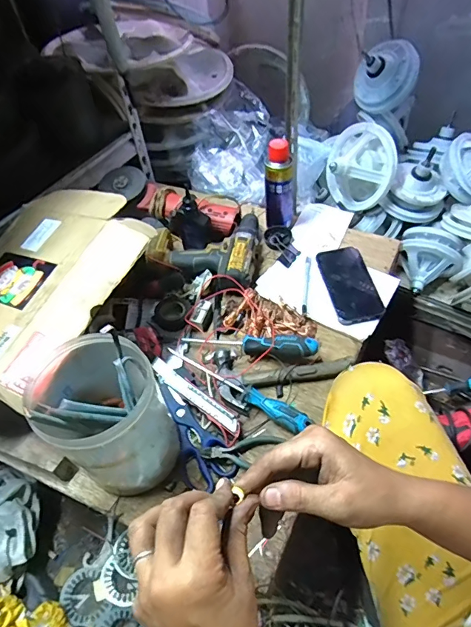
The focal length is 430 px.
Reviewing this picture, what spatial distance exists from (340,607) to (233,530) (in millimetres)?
571

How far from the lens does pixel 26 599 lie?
0.739 metres

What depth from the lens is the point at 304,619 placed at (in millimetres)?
672

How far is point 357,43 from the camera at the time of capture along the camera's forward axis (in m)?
1.105

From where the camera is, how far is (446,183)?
0.910 m

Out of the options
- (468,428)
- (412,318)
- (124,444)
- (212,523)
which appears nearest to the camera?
(212,523)

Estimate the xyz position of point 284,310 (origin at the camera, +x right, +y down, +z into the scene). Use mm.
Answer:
(83, -3, 720)

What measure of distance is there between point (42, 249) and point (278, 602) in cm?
68.1

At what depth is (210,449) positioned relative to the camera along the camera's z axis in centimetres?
56.5

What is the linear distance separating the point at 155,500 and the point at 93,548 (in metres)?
0.394

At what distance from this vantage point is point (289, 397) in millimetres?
625

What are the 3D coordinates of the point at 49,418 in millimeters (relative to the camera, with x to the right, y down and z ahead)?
(-200, 115, 461)

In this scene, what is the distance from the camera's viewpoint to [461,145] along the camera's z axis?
87.5 centimetres

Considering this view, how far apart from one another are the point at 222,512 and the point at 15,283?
1.544 feet

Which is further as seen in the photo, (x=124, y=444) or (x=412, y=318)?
(x=412, y=318)

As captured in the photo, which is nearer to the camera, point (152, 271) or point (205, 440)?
point (205, 440)

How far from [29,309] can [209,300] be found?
0.926 ft

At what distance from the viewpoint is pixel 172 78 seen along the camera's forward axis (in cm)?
109.1

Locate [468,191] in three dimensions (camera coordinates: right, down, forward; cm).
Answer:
(48.2, -25.0, 88.2)

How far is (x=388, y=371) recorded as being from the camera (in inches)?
21.37

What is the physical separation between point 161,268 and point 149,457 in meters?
0.349

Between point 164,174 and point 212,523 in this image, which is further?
point 164,174

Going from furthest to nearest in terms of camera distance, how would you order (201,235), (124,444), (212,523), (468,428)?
(201,235) → (468,428) → (124,444) → (212,523)
